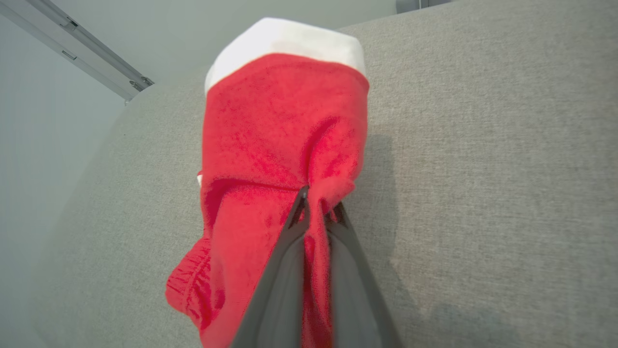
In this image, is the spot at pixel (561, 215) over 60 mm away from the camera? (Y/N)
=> Y.
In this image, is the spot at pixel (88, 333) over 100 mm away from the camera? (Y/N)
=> Y.
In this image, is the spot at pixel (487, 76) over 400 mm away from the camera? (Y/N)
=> N.
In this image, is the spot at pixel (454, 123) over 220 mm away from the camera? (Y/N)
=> N.
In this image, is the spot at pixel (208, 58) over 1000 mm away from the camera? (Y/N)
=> N.
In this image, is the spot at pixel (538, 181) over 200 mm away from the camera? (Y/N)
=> N.
